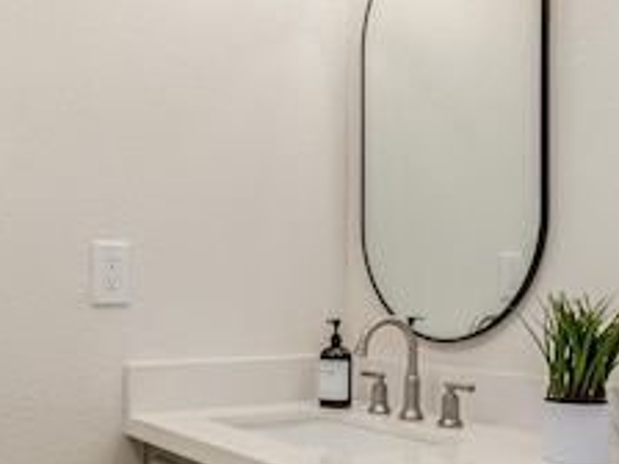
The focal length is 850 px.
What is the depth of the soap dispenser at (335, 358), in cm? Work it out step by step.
Opposite edges: (336, 318), (334, 408)
Actual size ~ 19.7 cm
Apparent size = sqrt((336 - 334)**2 + (408 - 318)**2) = 90 px
Depth = focal length * actual size / apparent size = 850 * 19.7 / 90 = 186.1 cm
